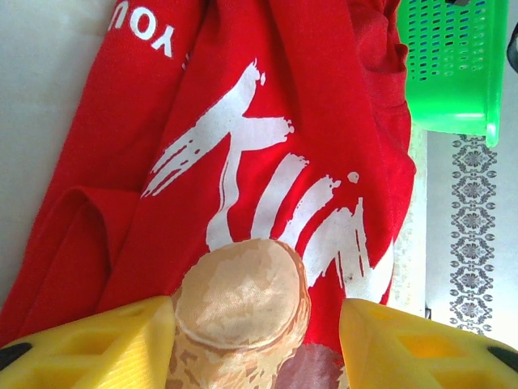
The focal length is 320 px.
Give the straight-line distance between the t-shirt at (243, 121) and the tool tip. Answer in centimeters. Format: JSON
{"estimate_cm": 6.3}

